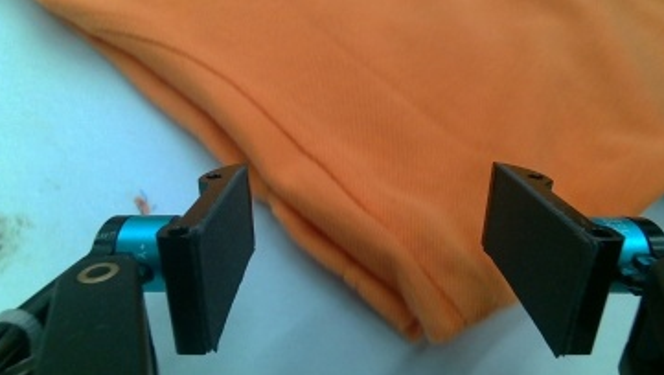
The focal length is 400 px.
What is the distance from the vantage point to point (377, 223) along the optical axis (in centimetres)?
10.4

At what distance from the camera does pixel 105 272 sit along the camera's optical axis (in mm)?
68

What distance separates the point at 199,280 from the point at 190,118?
0.098 metres

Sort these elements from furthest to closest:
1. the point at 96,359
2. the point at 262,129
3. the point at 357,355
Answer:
the point at 262,129, the point at 357,355, the point at 96,359

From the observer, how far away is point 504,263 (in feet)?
0.308

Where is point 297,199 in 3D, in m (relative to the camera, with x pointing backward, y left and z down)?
(-0.128, 0.011, 0.004)

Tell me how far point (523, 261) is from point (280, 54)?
12.4 centimetres

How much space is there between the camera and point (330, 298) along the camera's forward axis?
4.85 inches

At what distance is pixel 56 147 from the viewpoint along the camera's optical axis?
14.6 centimetres

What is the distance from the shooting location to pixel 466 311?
4.01 inches

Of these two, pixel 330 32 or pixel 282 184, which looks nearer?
pixel 282 184

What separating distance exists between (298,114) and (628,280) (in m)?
0.110

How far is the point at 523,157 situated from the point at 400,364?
0.083 metres

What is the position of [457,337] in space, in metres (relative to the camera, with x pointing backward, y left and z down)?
(-0.119, -0.038, 0.045)

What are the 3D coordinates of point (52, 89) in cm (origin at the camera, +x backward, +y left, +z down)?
(-16.2, 11.4, -4.0)

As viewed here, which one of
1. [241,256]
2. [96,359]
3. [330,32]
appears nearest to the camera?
[96,359]

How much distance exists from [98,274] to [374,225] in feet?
0.203

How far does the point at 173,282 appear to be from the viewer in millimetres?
71

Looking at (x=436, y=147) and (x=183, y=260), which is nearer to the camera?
(x=183, y=260)

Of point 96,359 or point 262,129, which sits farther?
point 262,129

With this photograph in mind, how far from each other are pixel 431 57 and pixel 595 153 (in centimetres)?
7.4

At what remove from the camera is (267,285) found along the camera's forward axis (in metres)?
0.124

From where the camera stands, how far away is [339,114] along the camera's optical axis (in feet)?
0.495
